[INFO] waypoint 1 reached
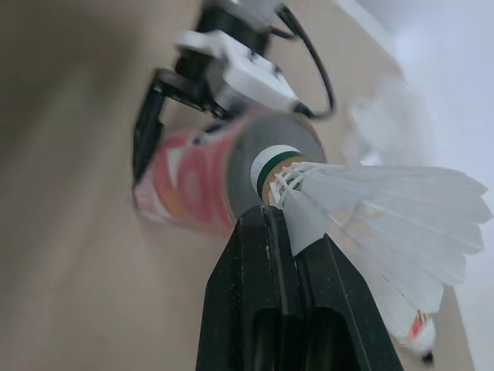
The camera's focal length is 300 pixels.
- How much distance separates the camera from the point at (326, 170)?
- The point at (326, 170) sits about 0.096 m away.
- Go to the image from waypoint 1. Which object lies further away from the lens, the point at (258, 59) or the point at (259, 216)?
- It would be the point at (258, 59).
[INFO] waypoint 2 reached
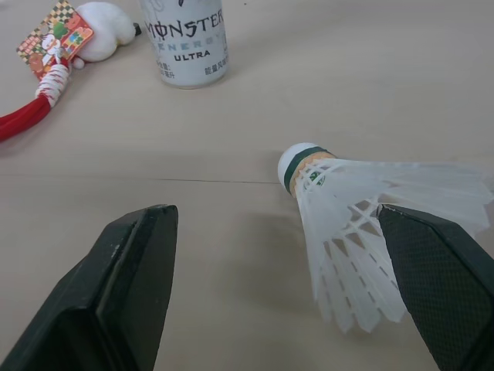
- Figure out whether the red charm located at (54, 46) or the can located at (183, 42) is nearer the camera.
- The can, it seems.
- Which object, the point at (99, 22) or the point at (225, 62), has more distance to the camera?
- I think the point at (99, 22).
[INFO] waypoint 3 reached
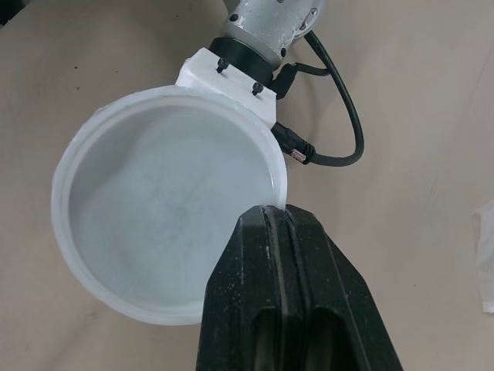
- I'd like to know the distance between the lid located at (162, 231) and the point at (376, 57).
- Roughly 0.293 m in a straight line.
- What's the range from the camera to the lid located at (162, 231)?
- 0.109 m, roughly.
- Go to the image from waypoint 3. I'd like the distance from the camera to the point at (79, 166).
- The point at (79, 166) sits about 0.085 m away.
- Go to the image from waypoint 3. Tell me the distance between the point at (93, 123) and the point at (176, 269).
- Estimated: 0.054 m.
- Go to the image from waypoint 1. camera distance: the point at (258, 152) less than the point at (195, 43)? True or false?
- true
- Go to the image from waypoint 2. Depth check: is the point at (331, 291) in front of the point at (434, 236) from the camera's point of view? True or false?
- false
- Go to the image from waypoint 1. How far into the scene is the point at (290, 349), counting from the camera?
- It's about 0.059 m away.
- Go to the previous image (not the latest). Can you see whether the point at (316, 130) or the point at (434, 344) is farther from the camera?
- My answer is the point at (316, 130).
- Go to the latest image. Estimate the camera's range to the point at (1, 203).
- About 0.193 m from the camera.
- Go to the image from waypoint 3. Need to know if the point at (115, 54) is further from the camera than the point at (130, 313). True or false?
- true
